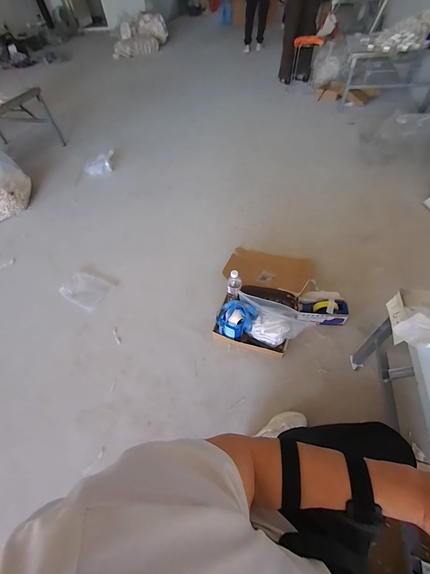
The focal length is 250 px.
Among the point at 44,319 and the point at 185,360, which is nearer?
the point at 185,360

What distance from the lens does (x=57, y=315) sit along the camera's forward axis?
124.1cm

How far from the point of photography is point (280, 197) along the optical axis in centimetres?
169.4

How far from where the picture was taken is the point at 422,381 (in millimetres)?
563

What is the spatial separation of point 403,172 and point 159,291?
69.02 inches

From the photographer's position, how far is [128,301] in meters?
1.25

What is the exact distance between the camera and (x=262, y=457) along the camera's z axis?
0.31m

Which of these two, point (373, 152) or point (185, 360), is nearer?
point (185, 360)

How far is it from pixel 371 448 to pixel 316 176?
1.66 m

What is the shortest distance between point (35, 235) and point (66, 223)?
0.22 meters

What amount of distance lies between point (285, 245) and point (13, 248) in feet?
5.41

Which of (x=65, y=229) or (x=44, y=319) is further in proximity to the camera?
(x=65, y=229)

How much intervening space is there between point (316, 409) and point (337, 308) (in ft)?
1.35

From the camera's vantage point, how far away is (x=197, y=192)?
5.656 ft

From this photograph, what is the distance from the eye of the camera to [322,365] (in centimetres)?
102.8

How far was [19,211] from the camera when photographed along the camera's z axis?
173.0 centimetres

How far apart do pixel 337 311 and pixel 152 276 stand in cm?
96.8

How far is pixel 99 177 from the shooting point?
196.0cm

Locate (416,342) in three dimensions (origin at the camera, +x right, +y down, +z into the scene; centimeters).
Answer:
(47.7, 13.2, 59.1)

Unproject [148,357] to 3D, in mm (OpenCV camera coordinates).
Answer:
(-290, 307, 1088)

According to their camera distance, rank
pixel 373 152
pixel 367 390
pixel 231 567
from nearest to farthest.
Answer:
pixel 231 567
pixel 367 390
pixel 373 152

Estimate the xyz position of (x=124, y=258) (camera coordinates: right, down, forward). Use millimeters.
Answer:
(-571, -181, 1581)

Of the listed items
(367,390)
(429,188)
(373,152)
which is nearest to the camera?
(367,390)
